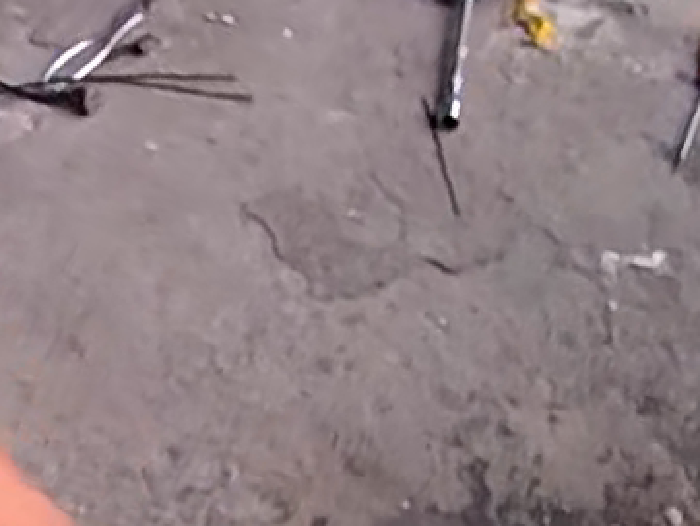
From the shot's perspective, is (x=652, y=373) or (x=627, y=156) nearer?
(x=652, y=373)

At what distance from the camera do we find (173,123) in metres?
1.557

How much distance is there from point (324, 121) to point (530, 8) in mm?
346

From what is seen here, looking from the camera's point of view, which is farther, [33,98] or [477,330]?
[33,98]

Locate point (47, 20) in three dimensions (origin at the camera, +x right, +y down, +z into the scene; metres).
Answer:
(-0.417, -0.335, 1.704)

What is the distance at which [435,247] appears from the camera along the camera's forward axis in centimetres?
140.2

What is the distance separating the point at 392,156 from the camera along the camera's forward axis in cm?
150.9

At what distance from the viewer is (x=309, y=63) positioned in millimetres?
1645

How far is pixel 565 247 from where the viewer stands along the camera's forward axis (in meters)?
1.395

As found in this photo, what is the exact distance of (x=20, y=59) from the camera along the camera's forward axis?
162.5cm

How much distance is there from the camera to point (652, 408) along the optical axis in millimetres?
1267

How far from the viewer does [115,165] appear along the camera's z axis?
150.7 centimetres

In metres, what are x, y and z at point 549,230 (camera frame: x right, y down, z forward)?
(0.234, -0.039, 1.413)

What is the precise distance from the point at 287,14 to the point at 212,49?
12.6 cm

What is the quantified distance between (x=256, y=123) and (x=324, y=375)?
0.393m

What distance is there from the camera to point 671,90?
155.2cm

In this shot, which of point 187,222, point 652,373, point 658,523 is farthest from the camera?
point 187,222

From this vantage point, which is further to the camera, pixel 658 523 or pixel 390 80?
pixel 390 80

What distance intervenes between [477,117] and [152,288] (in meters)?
0.475

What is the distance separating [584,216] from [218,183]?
0.446m

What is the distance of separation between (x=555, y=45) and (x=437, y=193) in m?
0.325

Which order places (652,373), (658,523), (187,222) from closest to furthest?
(658,523) < (652,373) < (187,222)

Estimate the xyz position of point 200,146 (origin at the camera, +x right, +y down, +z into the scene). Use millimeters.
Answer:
(-185, -145, 1525)
